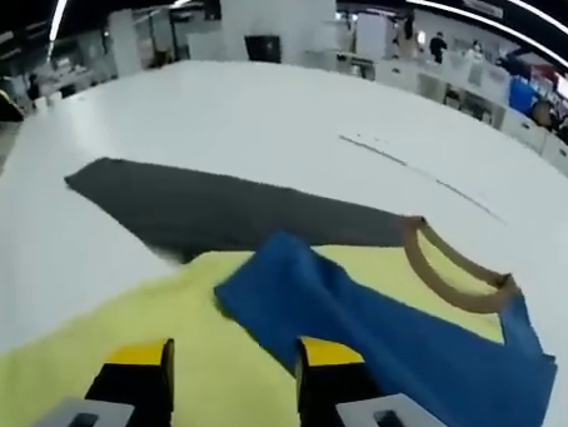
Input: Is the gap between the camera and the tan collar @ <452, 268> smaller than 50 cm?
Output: Yes.
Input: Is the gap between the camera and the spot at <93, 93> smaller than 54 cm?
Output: No.
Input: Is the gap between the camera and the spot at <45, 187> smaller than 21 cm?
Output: No.
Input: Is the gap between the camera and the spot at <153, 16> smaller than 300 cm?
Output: No.
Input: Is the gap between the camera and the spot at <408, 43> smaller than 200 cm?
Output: No.
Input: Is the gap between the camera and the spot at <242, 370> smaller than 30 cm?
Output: Yes.
